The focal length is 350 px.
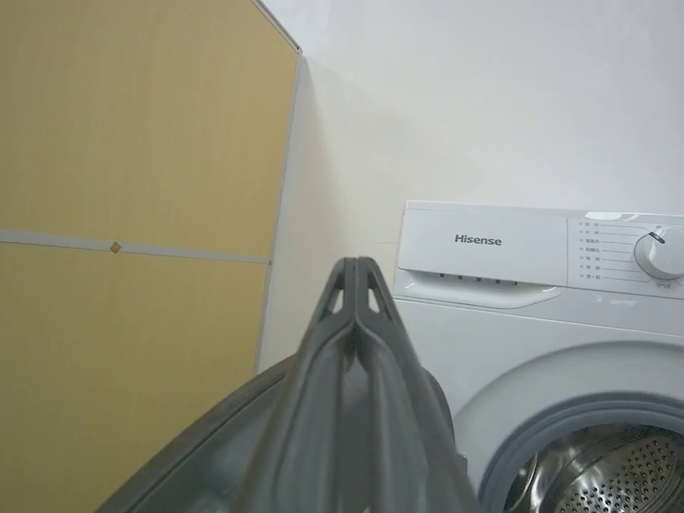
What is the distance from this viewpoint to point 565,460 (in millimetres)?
686

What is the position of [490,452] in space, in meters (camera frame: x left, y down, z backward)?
(-0.179, 0.238, -0.412)

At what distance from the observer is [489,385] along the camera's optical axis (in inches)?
15.83

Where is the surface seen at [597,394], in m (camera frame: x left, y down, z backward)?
(-0.285, 0.155, -0.370)

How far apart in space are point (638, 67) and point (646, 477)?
34.79 inches

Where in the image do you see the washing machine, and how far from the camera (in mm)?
[549, 313], 380 mm

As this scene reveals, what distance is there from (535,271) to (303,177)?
0.781 meters

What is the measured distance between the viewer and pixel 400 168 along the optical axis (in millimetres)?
945

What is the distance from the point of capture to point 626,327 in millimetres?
351

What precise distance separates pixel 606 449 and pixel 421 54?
1.029 metres

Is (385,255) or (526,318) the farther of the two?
(385,255)

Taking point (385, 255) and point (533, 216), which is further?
point (385, 255)

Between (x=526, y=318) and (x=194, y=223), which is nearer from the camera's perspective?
(x=526, y=318)

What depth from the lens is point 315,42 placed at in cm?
105.3

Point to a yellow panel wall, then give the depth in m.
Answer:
(87, 214), 0.569 m

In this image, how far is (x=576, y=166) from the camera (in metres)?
0.797

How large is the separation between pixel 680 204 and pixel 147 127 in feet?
3.667

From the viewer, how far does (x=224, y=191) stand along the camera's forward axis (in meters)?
0.847

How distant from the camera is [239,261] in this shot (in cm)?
93.7
